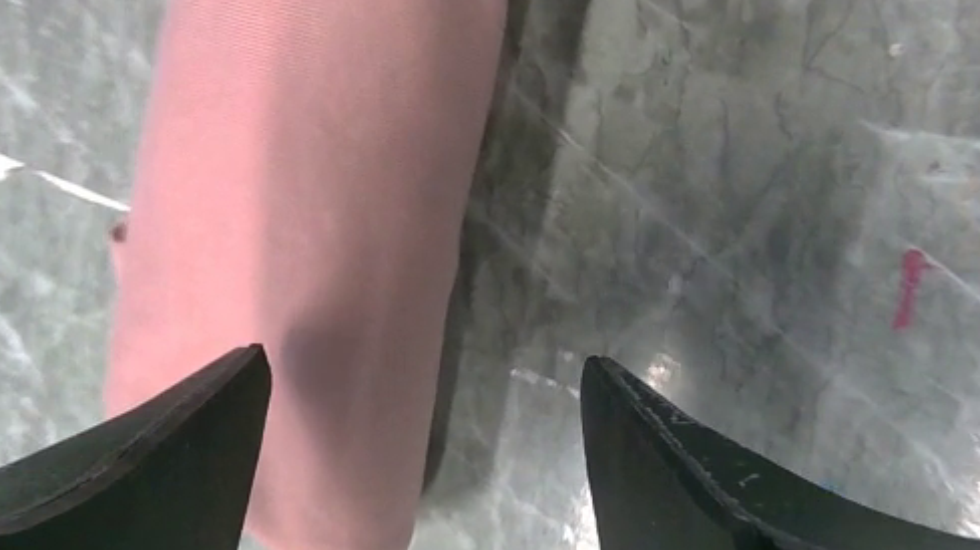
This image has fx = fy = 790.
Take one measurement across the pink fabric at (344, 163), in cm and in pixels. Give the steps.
Real span ≈ 7.5 cm
Opposite edges: (147, 122), (469, 190)
Apparent span = √((469 - 147)² + (190 - 122)²) = 329 px
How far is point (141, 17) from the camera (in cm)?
24.7
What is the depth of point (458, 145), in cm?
16.7
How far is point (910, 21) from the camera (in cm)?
15.5
